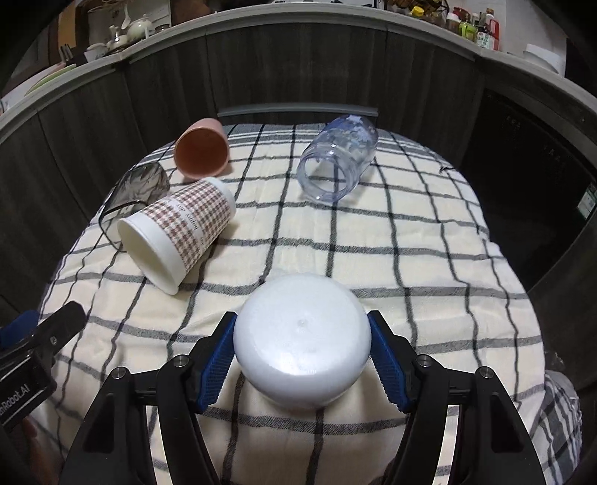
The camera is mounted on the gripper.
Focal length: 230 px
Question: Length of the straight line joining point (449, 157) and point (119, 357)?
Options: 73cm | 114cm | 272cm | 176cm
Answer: 114cm

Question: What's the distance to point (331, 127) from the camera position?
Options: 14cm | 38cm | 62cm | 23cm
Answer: 23cm

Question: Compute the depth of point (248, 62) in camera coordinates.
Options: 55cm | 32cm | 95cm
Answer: 55cm

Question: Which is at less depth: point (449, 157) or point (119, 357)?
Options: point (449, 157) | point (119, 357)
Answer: point (119, 357)

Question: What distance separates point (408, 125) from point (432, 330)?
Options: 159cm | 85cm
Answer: 85cm

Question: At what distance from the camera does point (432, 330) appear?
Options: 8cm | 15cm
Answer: 15cm

